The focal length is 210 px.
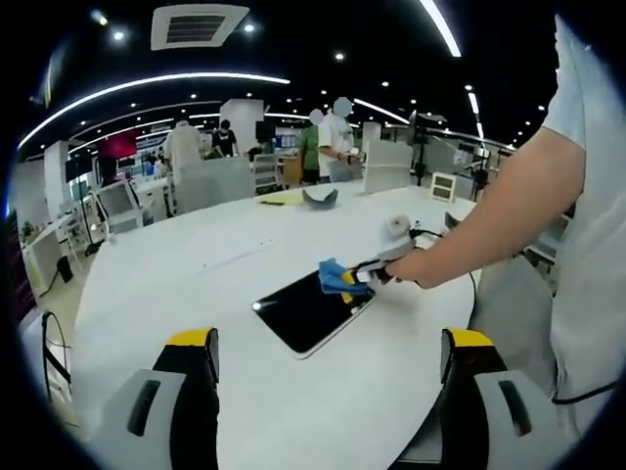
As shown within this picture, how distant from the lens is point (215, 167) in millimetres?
1040

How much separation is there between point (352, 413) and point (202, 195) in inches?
46.70

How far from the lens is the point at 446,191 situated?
1324 mm

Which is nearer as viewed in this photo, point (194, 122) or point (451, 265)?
point (451, 265)

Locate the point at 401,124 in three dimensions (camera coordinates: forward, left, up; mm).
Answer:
(5333, -2326, 3532)

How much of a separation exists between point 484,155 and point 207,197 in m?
6.12

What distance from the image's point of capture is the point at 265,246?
2.088 ft

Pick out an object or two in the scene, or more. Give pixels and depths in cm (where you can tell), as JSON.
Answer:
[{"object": "mirror", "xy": [311, 310]}, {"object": "broad white desk", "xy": [244, 264], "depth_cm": 53.3}]

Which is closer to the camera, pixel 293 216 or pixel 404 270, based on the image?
pixel 404 270

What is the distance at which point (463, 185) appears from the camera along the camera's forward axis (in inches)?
155.42

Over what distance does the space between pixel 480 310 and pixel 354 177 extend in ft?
5.44

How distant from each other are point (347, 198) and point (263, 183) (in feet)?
7.29

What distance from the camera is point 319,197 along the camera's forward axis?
118.3 cm

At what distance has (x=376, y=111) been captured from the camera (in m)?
5.33

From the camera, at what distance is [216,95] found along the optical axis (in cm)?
393.6

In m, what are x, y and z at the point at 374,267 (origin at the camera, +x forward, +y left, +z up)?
(0.400, -0.096, -0.054)

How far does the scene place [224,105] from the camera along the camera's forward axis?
434.9 centimetres

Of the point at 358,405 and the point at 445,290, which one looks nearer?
the point at 358,405
